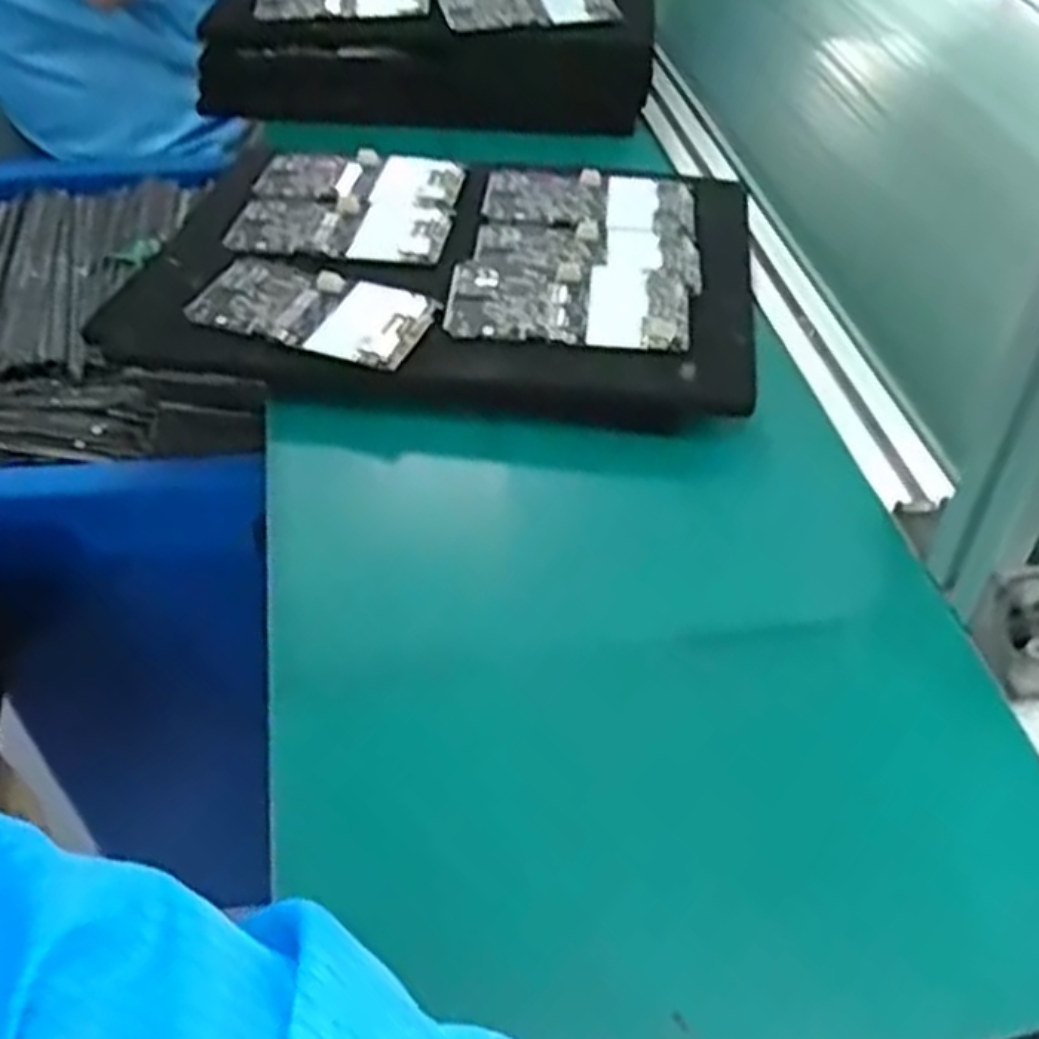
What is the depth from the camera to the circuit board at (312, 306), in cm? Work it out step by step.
Edges: (208, 284), (423, 337)
Physical size across the line of sight ≈ 12.1 cm
Size in the image = sqrt((423 - 208)^2 + (337 - 284)^2) = 221 px
Focal length ≈ 1080 px
Distance = focal length * physical size / size in the image = 1080 * 12.1 / 221 = 59.1 cm
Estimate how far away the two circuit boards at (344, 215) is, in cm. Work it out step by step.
Edges: (246, 201), (454, 215)
Physical size across the line of sight ≈ 13.0 cm
Size in the image = sqrt((454 - 246)^2 + (215 - 201)^2) = 208 px
Distance = focal length * physical size / size in the image = 1080 * 13.0 / 208 = 67.5 cm
